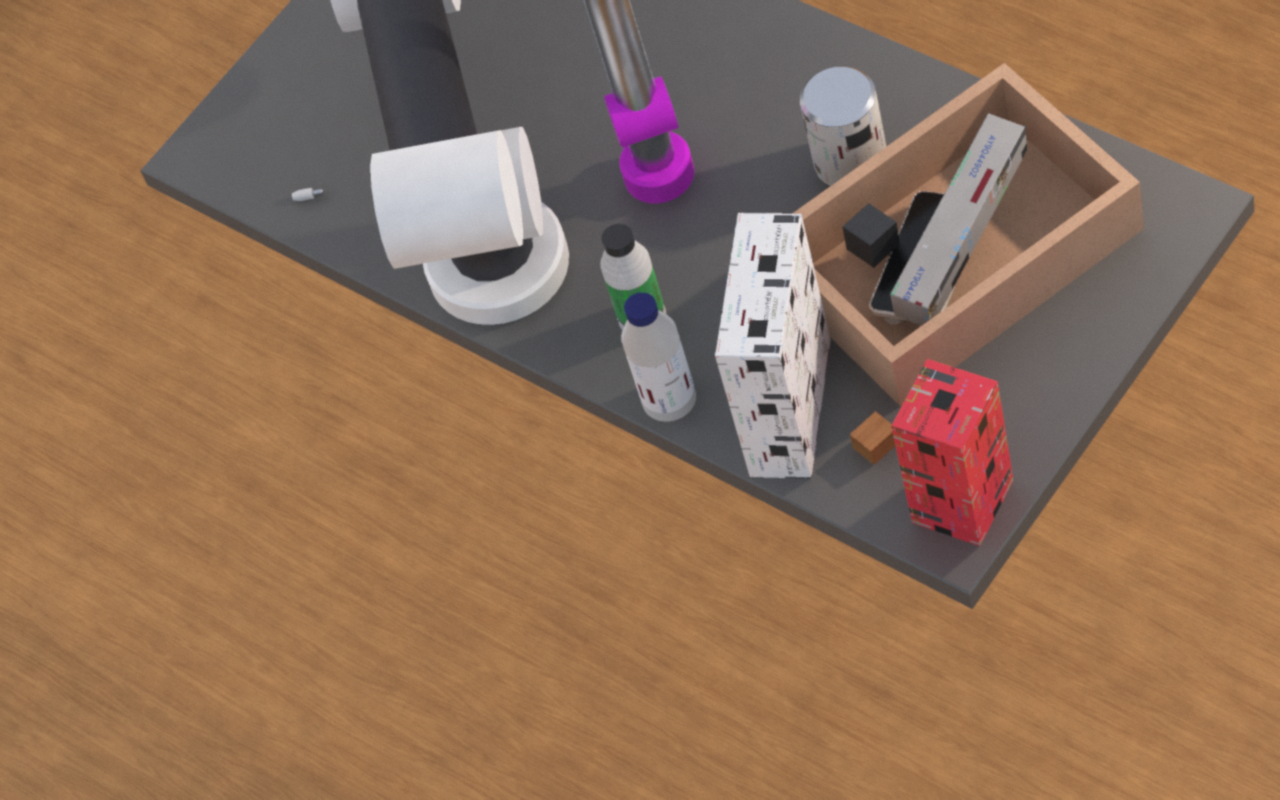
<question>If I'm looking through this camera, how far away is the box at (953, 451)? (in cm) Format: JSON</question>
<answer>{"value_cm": 289}</answer>
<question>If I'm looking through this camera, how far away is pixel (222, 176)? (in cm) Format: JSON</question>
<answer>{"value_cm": 342}</answer>
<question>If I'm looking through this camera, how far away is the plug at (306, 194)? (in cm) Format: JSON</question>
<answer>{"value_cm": 337}</answer>
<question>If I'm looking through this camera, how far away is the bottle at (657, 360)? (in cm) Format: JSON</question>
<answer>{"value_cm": 307}</answer>
